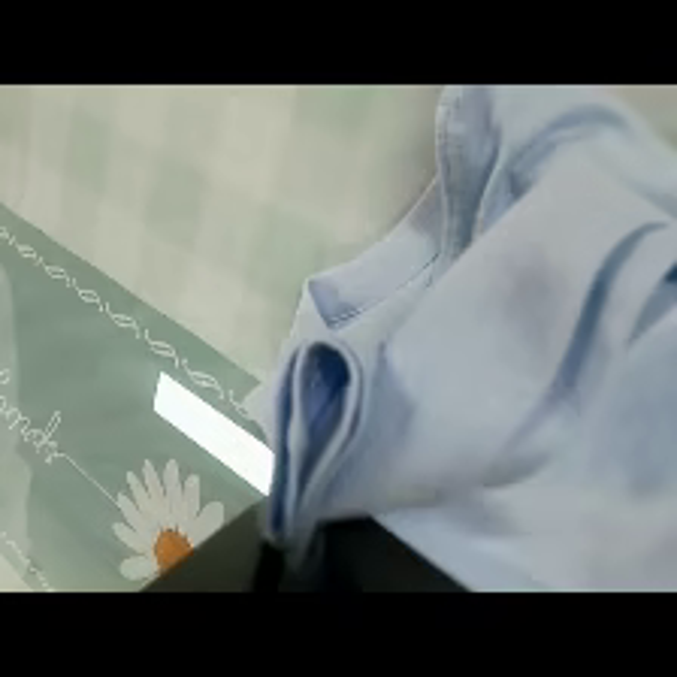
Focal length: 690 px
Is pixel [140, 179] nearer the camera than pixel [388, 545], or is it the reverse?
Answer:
Pixel [388, 545]
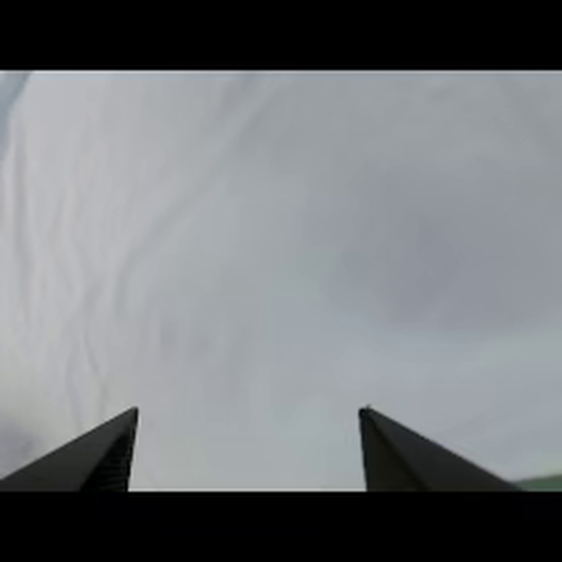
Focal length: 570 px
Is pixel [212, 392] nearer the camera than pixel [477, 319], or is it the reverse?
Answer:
Pixel [477, 319]
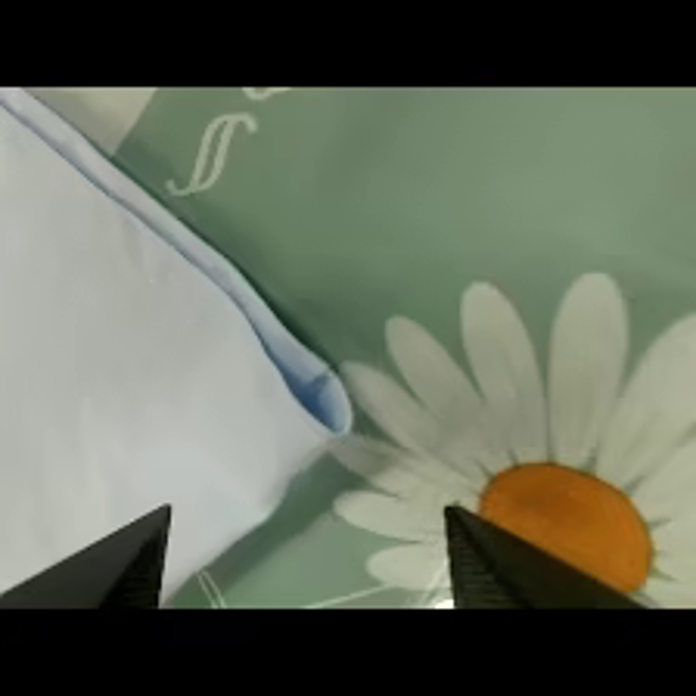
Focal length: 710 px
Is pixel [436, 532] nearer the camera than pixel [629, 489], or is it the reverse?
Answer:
Pixel [629, 489]
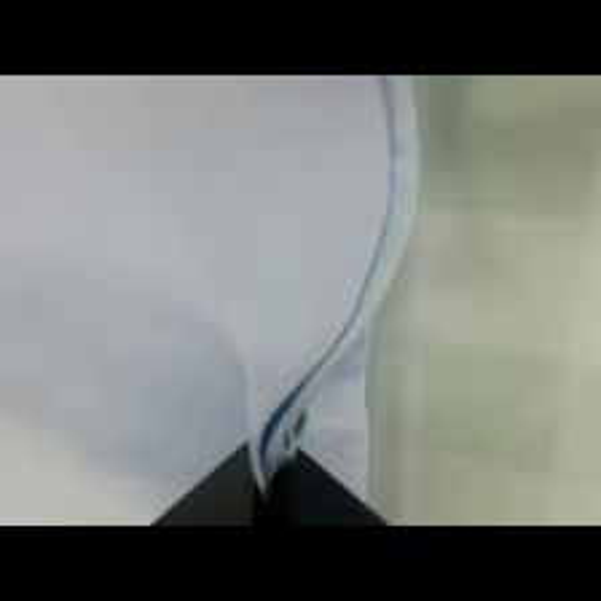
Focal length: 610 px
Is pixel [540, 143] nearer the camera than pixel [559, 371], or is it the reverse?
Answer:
Pixel [540, 143]
